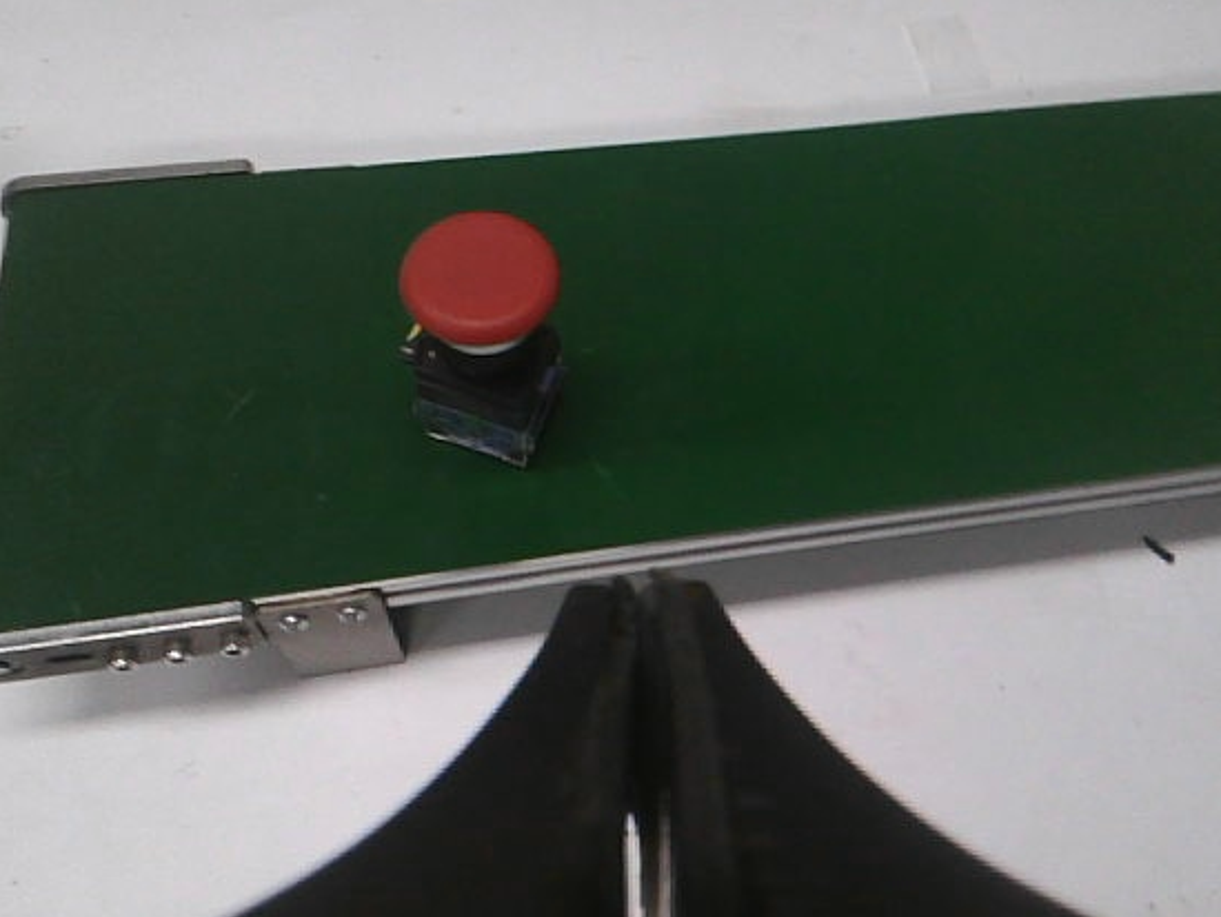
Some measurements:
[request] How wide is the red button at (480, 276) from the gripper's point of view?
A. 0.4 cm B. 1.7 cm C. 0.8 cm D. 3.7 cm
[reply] D.
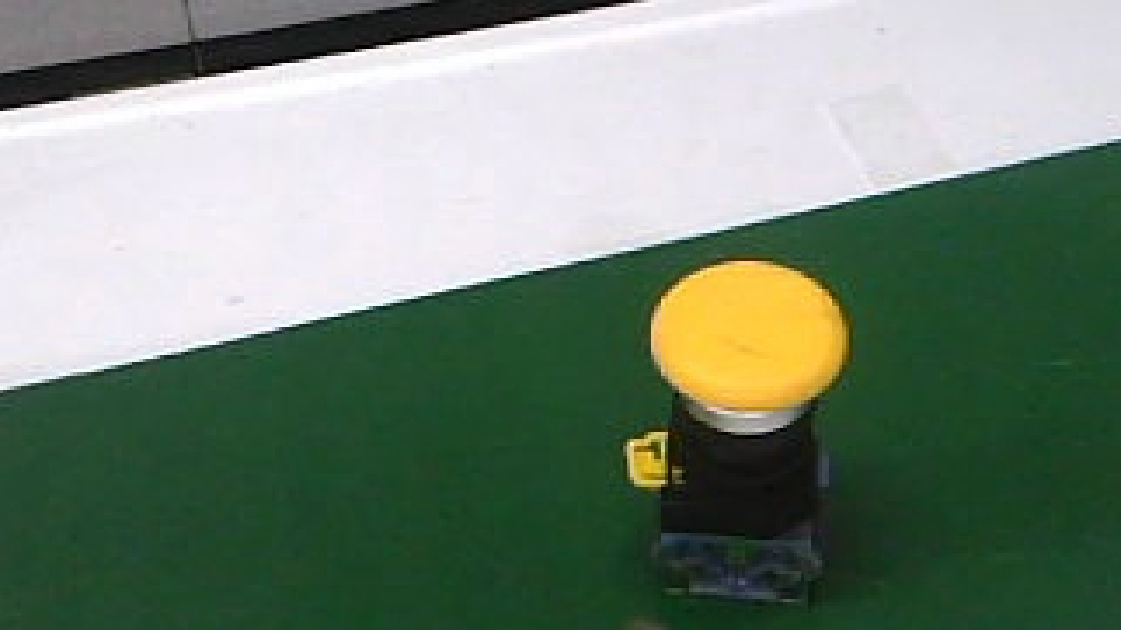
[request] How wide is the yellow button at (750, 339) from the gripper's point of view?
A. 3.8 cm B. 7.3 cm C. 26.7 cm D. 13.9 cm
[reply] A.
